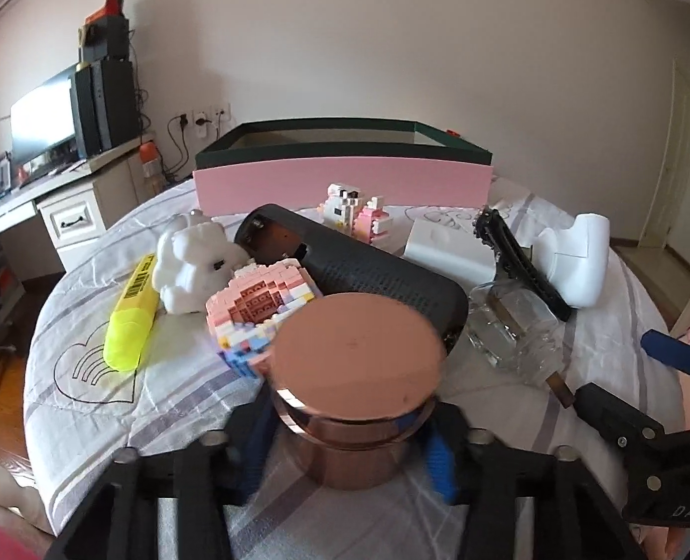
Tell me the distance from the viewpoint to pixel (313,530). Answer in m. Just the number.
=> 0.070
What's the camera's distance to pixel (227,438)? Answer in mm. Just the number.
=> 72
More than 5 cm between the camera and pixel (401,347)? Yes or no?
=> Yes.
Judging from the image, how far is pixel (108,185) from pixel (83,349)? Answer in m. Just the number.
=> 0.965
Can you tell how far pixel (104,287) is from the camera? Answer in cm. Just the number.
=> 16.7
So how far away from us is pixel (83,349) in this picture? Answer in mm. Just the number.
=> 122
